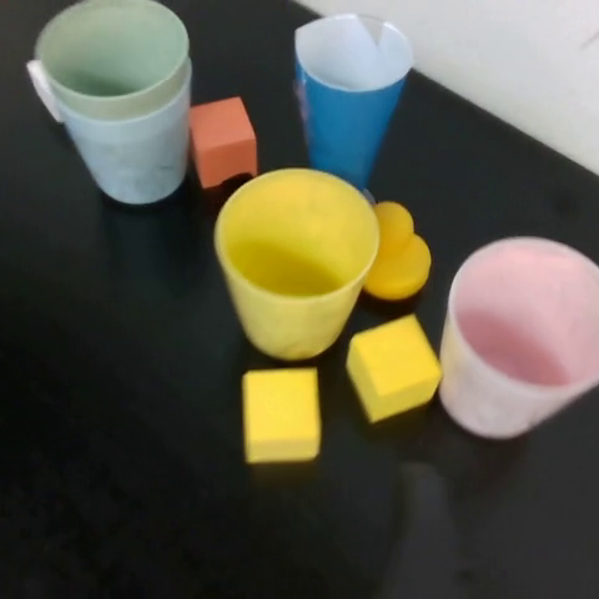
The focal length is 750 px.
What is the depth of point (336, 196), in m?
0.408
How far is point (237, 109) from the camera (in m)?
0.501
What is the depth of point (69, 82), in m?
0.443
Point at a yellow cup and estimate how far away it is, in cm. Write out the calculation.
Pixel: (297, 231)
Edge pixels: (251, 341), (325, 173)
Size in the image = √((325 − 251)² + (341 − 173)²) = 184 px
True size ≈ 10.7 cm
Distance from the camera = focal length × true size ÷ size in the image = 750 × 10.7 ÷ 184 = 43.6 cm
